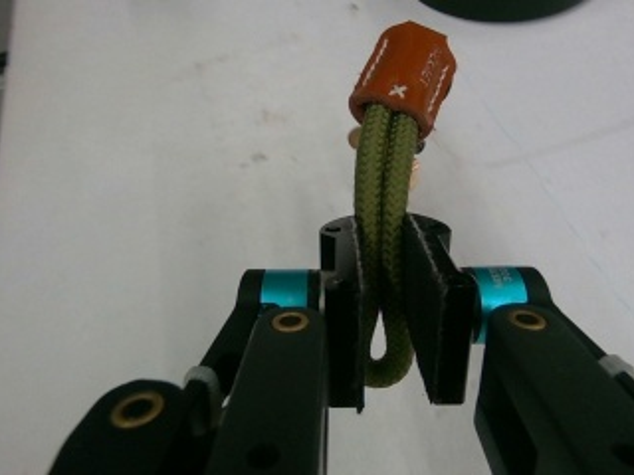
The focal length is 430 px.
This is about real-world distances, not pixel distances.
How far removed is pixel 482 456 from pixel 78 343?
193 mm

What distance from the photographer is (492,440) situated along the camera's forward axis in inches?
2.76

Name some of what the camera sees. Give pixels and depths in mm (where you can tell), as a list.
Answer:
- stitched orange-brown leather band (407, 76)
- keychain (389, 198): 91 mm
- doubled olive-green cord (387, 167)

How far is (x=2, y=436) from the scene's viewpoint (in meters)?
0.20

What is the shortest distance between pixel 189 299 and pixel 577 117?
0.23m

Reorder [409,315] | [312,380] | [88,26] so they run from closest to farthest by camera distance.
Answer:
[312,380] → [409,315] → [88,26]

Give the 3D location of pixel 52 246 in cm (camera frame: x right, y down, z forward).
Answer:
(-14.8, 0.5, 24.8)

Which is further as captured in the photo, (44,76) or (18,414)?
(44,76)

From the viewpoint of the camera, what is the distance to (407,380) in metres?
0.18

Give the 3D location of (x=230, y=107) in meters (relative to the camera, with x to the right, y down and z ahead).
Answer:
(-0.055, -0.084, 0.280)

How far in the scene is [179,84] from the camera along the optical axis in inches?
11.73

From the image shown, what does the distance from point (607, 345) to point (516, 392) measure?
15.6 centimetres

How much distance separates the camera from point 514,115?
244mm

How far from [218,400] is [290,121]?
0.22 m

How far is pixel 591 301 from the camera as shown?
188 millimetres

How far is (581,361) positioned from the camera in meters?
0.06

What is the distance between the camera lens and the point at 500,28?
28.0cm

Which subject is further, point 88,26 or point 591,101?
point 88,26
